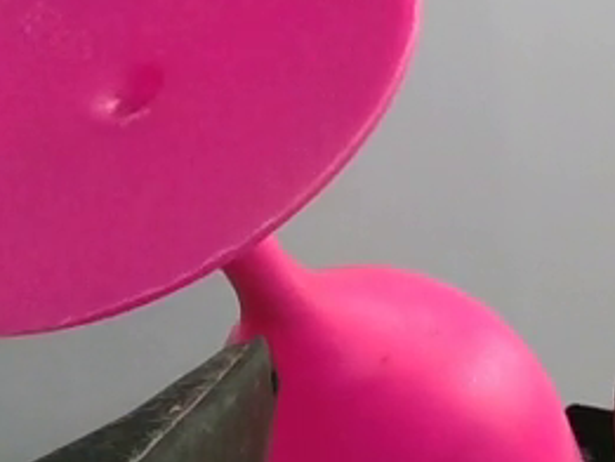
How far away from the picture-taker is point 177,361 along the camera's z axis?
56.9 cm

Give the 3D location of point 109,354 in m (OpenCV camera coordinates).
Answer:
(-0.115, 0.074, 0.568)

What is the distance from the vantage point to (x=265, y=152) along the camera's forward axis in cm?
13.7

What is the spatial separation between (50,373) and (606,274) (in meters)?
0.345

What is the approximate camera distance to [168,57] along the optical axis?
15.7cm

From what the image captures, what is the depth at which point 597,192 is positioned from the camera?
0.558 metres

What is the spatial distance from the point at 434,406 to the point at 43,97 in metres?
0.090

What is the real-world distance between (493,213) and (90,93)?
422 millimetres

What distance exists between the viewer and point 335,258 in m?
0.558

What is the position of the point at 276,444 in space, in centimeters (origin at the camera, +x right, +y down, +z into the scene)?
(-0.5, 4.0, 17.6)

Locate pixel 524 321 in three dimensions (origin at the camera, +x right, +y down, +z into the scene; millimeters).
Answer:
(137, 57, 572)

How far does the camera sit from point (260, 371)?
0.142 metres

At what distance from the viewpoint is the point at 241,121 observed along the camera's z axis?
0.465 ft

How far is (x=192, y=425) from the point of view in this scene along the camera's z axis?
4.40 inches

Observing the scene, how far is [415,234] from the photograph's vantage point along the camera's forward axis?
0.555m

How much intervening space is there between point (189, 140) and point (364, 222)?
1.352ft

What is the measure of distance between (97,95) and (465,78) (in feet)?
1.333
